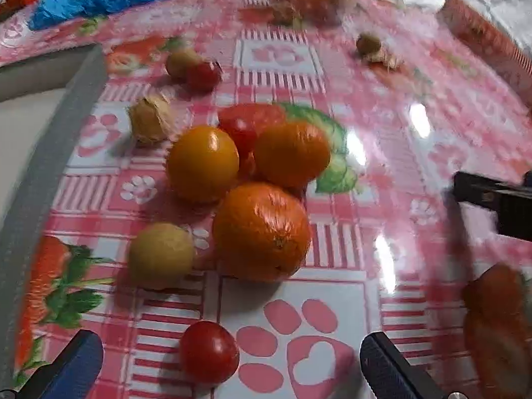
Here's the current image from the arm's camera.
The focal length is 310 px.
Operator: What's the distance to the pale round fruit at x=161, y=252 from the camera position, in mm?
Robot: Looks like 114 millimetres.
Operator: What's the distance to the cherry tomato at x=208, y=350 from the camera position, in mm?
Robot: Looks like 98 millimetres.
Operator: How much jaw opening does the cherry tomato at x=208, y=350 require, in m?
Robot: 0.020 metres wide.
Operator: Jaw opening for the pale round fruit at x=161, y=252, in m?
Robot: That'd be about 0.026 metres.
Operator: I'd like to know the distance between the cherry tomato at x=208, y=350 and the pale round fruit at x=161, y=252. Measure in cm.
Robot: Straight line: 4.0 centimetres.
